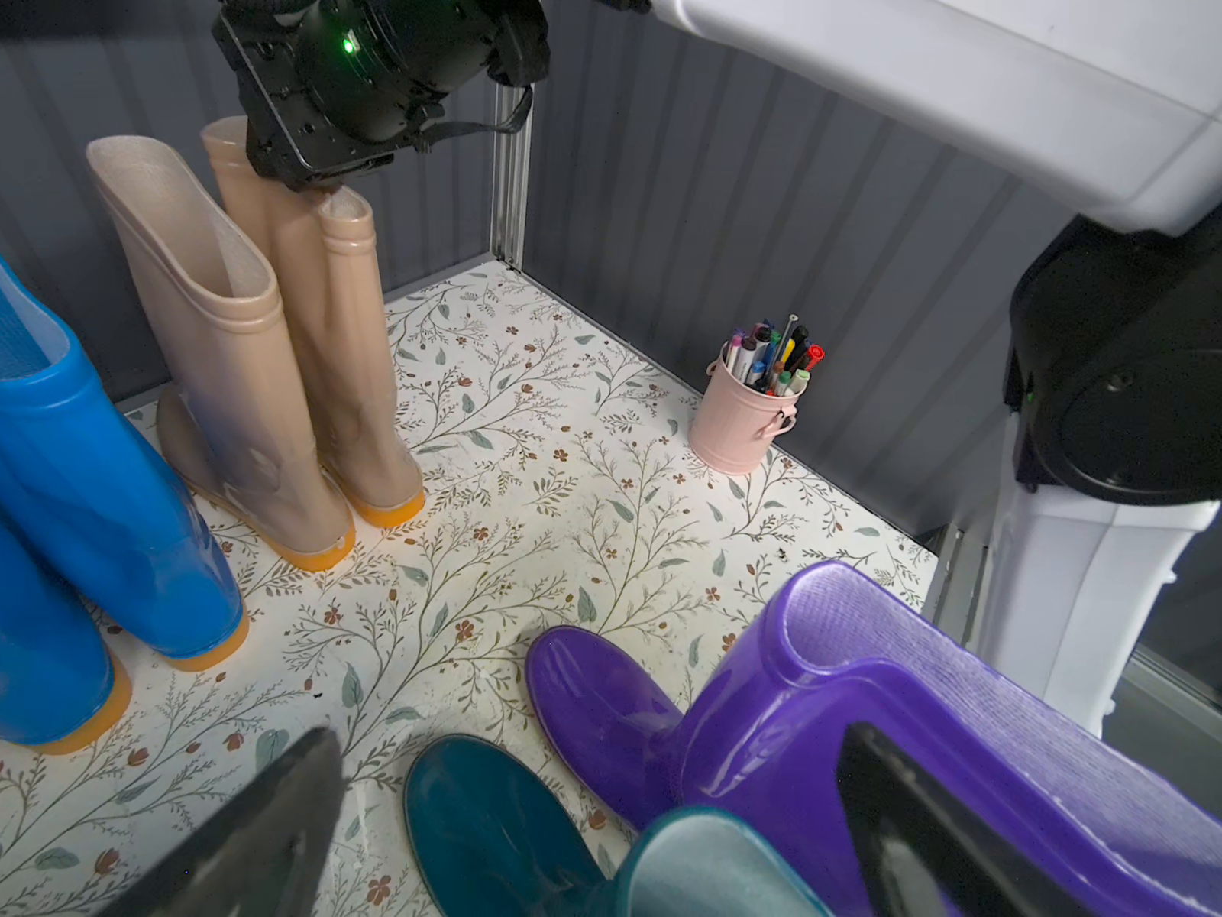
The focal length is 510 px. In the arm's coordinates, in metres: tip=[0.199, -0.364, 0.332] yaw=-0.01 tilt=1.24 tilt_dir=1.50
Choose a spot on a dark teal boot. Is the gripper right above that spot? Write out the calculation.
Dark teal boot: pixel (502, 854)
Going straight down, the gripper lands at: (496, 913)
Error right in the picture ≈ -0.002 m
Error up in the picture ≈ 0.020 m
Picture right, in the arm's axes = (cos(yaw), sin(yaw)) = (cos(-0.01), sin(-0.01)) = (1.000, -0.010)
Picture up, in the arm's axes = (-sin(yaw), cos(yaw)) = (0.010, 1.000)
Move = error right × picture right + error up × picture up = -0.002 × (1.000, -0.010) + 0.020 × (0.010, 1.000) = (-0.002, 0.020) m
New position = tip + move = (0.199, -0.364) + (-0.002, 0.020) = (0.197, -0.344) m
Distance to move = √((-0.002)² + 0.020²) = 0.02010 m
Lined up (within 0.02 m)? 0.02010 ≥ 0.02, so no
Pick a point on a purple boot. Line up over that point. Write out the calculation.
Purple boot: pixel (1129, 867)
Going straight down, the gripper lands at: (496, 913)
Error right in the picture ≈ 0.162 m
Error up in the picture ≈ -0.007 m, ignoring height (the point only appears above the landing spot because of the viewpoint)
Picture right, in the arm's axes = (cos(yaw), sin(yaw)) = (cos(-0.01), sin(-0.01)) = (1.000, -0.010)
Picture up, in the arm's axes = (-sin(yaw), cos(yaw)) = (0.010, 1.000)
Move = error right × picture right + error up × picture up = 0.162 × (1.000, -0.010) + (-0.007) × (0.010, 1.000) = (0.162, -0.009) m
New position = tip + move = (0.199, -0.364) + (0.162, -0.009) = (0.361, -0.373) m
Distance to move = √(0.162² + (-0.009)²) = 0.162 m
Lined up already (within 0.02 m)? 0.162 ≥ 0.02, so no
